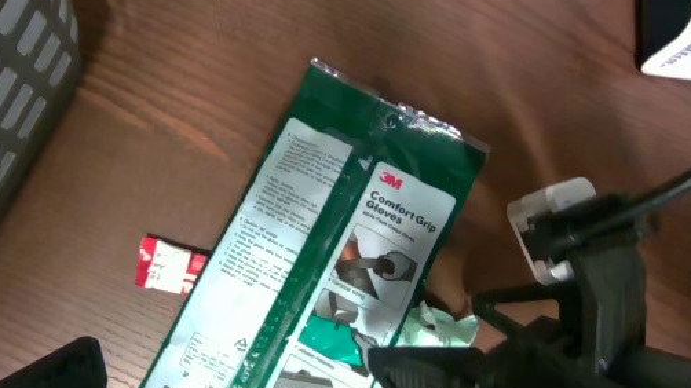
The sideways correction needed to align the end effector with the small red packet is nine centimetres left.
My fingers reach the package at pixel (259, 383) once I move three centimetres left, fifteen centimetres down and fourteen centimetres forward.
Looking down the gripper's axis, the fingertips are behind the small red packet by nineteen centimetres.
